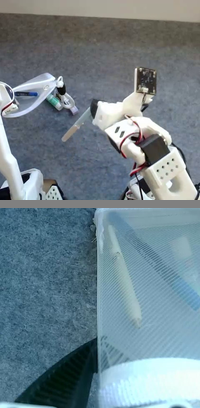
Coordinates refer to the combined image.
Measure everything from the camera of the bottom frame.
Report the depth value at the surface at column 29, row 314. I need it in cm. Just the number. 28
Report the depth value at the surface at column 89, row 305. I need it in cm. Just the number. 27
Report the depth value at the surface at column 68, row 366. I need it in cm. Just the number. 10
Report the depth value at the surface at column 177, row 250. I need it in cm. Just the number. 21
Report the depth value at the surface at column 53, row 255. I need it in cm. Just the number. 27
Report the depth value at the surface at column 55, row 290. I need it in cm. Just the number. 27
